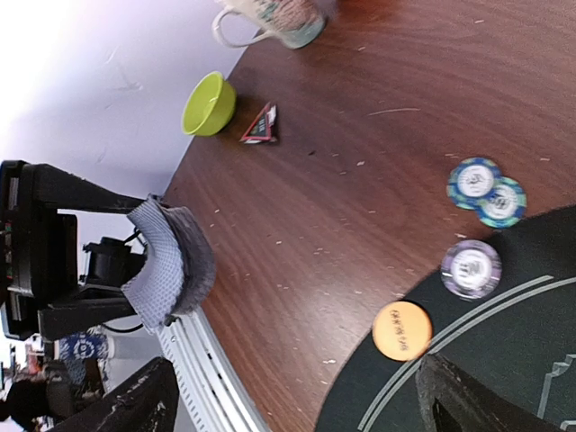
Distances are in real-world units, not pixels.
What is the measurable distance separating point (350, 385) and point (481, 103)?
27.5 cm

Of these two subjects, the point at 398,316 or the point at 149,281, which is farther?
the point at 398,316

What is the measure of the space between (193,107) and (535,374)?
0.58m

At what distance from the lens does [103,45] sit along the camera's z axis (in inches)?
16.69

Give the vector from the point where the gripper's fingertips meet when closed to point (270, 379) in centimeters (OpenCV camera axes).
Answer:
(-2.6, 12.9, 21.3)

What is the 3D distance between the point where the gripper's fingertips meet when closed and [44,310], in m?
0.13

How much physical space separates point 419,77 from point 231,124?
304mm

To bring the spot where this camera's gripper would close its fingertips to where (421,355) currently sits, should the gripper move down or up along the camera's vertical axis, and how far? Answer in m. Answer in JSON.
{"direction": "down", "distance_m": 0.057}

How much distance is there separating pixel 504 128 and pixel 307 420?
0.33 metres

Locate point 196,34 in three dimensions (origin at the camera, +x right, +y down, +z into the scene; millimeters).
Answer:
(-187, -347, 506)

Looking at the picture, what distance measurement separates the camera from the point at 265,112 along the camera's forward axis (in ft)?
1.33

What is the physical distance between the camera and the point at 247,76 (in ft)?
1.58

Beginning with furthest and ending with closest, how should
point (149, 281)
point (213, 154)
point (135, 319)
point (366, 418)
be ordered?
point (135, 319), point (213, 154), point (366, 418), point (149, 281)

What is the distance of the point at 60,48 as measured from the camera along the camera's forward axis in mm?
378

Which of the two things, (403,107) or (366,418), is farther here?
(403,107)

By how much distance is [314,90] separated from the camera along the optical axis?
36.2 cm

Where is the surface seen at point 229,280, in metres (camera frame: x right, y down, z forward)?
(-0.083, 0.087, 0.387)

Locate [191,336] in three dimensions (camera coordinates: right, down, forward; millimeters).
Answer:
(-153, 185, 419)

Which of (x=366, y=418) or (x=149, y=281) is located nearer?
(x=149, y=281)

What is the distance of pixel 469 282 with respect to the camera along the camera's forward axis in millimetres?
181

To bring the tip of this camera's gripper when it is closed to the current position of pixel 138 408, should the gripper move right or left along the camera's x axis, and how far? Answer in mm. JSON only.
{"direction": "left", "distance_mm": 43}

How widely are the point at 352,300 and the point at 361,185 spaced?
107 mm

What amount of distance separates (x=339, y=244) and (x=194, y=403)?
12.87 inches

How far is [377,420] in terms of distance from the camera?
0.703 feet

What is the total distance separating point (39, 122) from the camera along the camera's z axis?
42.7cm

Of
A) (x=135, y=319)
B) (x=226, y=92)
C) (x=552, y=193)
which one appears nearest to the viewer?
(x=552, y=193)

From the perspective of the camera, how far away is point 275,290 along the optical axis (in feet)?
1.08
